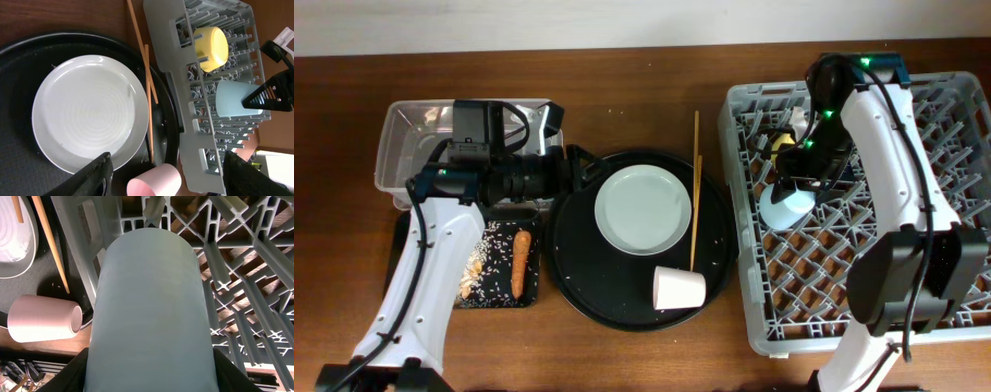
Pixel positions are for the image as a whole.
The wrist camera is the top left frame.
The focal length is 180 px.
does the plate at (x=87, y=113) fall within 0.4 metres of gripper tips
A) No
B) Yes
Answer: B
